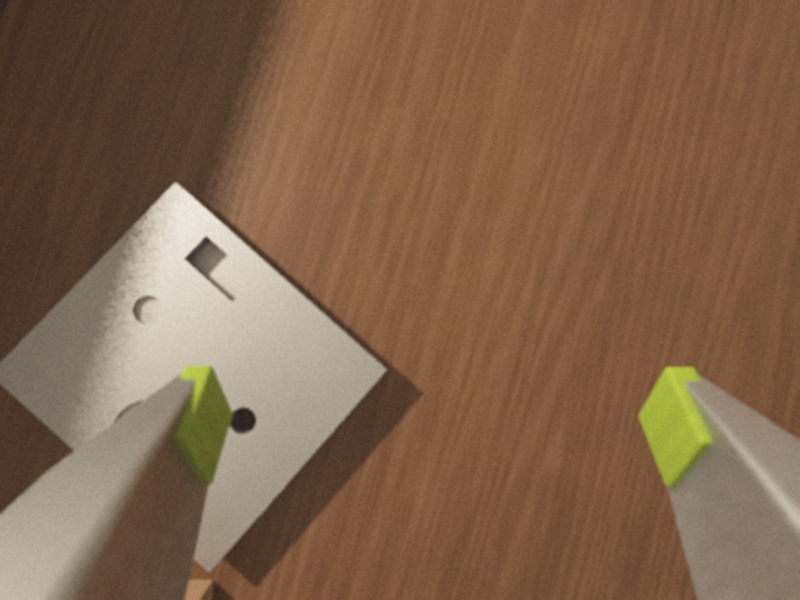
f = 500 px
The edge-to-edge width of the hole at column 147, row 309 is 0.8 in.
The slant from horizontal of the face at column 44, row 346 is 0°.
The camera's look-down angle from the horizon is 85°.
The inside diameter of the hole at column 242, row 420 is 0.7 in.
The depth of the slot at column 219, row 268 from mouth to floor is 0.5 in.
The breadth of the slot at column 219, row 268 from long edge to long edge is 0.9 in.
